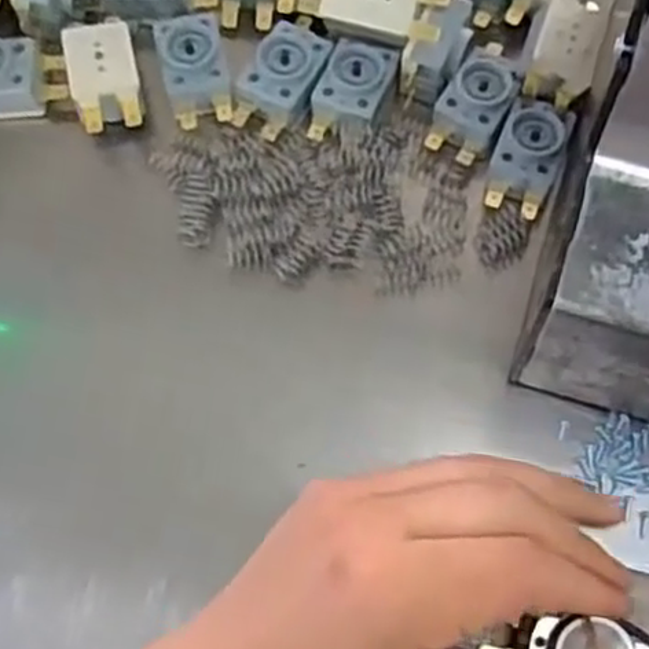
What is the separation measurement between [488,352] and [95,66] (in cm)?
19.5

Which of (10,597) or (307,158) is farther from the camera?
(307,158)

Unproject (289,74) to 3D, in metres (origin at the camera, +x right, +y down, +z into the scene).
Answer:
(-0.013, -0.101, 0.375)

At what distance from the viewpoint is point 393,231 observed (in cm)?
35.3

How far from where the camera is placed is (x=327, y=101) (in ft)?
1.220

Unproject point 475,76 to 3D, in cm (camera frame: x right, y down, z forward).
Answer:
(6.2, -10.1, 36.9)

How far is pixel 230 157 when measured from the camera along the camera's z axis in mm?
373

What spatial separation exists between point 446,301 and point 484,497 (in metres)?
0.130

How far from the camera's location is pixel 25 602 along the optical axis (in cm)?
31.4

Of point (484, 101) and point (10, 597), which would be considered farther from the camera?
point (484, 101)

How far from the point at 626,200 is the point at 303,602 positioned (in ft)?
0.508

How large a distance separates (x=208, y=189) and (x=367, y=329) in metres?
0.084

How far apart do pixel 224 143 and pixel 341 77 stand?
0.055 m

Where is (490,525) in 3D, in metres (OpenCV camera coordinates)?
(0.045, 0.055, 0.238)

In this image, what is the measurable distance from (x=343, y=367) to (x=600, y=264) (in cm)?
12.5

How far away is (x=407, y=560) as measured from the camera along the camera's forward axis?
22.7 centimetres

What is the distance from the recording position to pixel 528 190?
0.355 m

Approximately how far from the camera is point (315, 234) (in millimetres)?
358

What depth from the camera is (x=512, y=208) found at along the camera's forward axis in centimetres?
35.8

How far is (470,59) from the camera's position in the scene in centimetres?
37.3
